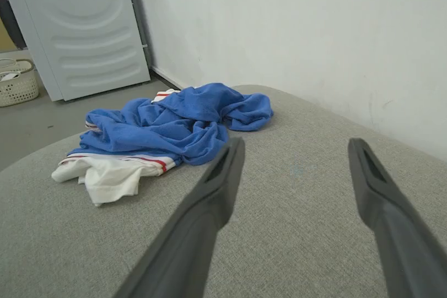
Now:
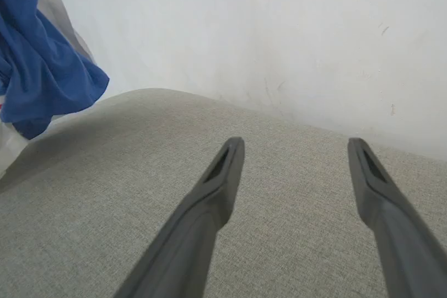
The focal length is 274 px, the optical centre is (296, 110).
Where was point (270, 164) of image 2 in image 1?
[400, 187]
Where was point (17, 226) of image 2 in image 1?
[184, 196]
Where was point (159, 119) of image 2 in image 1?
[280, 118]
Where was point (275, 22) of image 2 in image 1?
[397, 43]
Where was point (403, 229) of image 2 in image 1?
on the gripper
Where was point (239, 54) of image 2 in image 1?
[348, 67]
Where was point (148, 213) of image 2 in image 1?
[297, 210]
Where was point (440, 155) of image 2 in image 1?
out of view
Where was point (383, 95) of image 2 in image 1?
out of view
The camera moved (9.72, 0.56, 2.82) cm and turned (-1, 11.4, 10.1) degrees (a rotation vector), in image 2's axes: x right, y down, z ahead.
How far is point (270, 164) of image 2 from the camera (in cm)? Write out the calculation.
Match in image 1: (400, 187)
Lens distortion: small
With the camera's turn undone = (400, 187) rotated by (1, -11.4, -10.1) degrees = (352, 164)
Disparity in x = 352 - 270 = 82 px
Pixels from centre = 352 - 296 = 56 px
Depth = (focal length * move right - pixels from centre * move ahead) / disparity = (274 * 9.72 - 56 * 2.82) / 82 = (2663.28 - 157.92) / 82 = 2505.36 / 82 = 30.6 cm
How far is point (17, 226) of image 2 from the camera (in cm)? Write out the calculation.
Match in image 1: (184, 196)
Lens distortion: too large to triangulate
Depth by eye ≈ 23.7 cm
